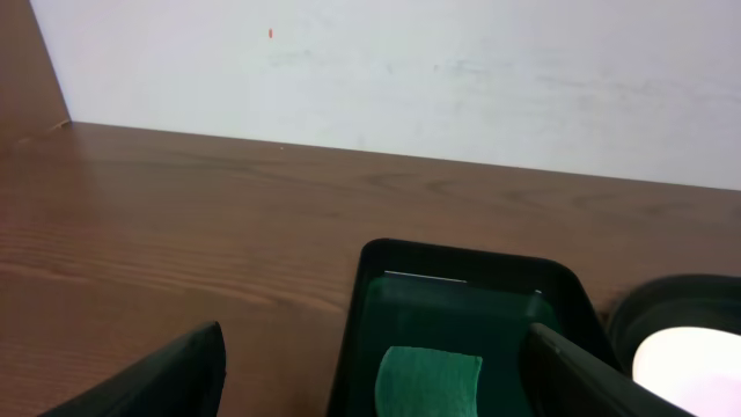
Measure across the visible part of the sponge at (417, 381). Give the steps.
True span ~ 6.4 cm
Edge pixels: (376, 381), (477, 381)
Span in pixels = 477 - 376 = 101 px
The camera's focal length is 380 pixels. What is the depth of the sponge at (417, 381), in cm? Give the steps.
Distance = focal length * true span / span in pixels = 380 * 6.4 / 101 = 24.1 cm
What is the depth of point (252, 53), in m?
0.540
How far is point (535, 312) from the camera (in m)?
0.327
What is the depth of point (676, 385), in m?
0.271
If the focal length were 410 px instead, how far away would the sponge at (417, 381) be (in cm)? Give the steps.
Distance = focal length * true span / span in pixels = 410 * 6.4 / 101 = 26.0 cm
